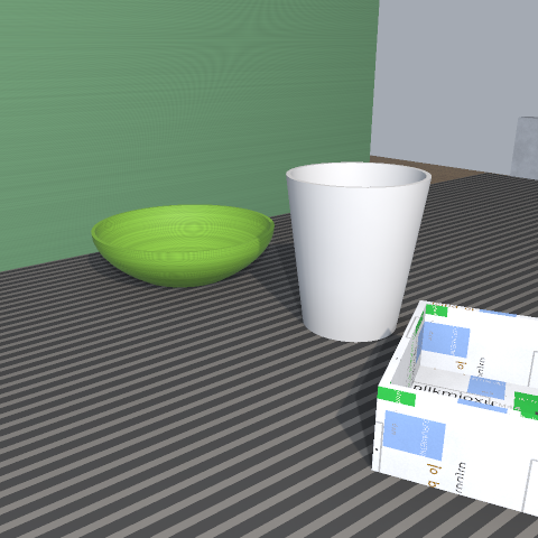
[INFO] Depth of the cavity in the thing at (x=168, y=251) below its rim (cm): 4 centimeters
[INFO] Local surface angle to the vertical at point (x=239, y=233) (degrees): 42 deg
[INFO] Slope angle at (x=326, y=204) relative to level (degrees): 82 deg
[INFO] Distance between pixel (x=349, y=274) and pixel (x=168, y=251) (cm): 23 centimeters
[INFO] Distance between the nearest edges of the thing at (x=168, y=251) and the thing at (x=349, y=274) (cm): 5 centimeters
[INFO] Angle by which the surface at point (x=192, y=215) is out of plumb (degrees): 23 deg
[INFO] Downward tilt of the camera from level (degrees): 19 deg
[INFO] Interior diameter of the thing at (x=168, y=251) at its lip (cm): 15 centimeters
